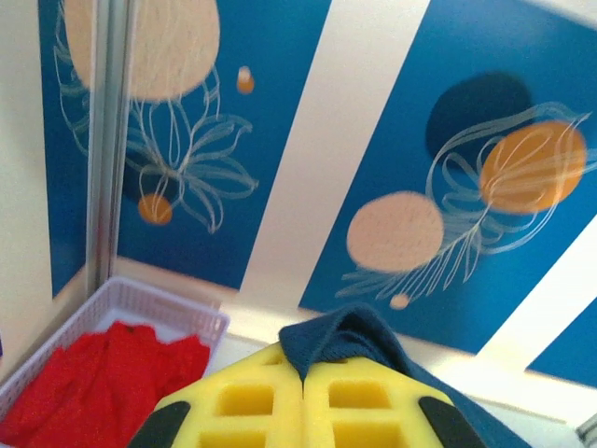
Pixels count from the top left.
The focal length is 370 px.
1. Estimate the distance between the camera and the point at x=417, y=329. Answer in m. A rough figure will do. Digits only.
0.77
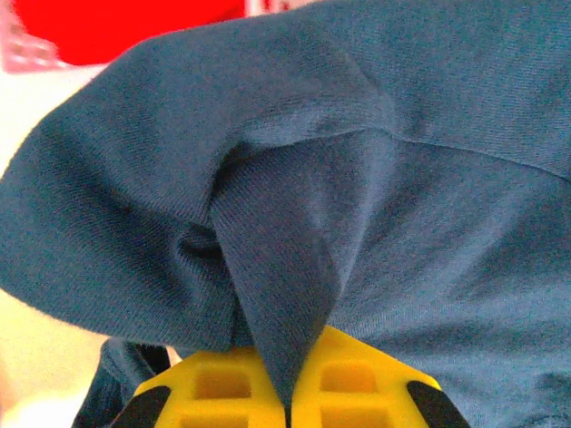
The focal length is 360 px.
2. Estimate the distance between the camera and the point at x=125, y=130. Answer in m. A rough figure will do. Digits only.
0.07
